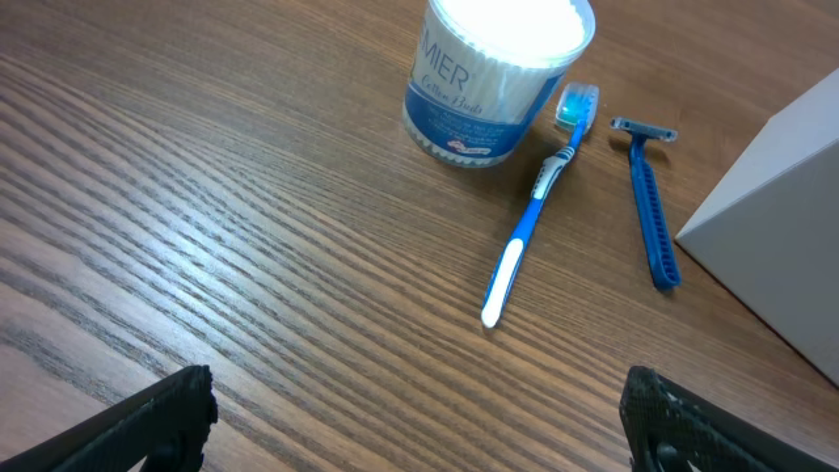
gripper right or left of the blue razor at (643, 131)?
Left.

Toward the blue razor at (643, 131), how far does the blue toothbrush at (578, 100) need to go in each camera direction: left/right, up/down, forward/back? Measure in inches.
1.5 inches right; 0.9 inches down; 0.4 inches back.

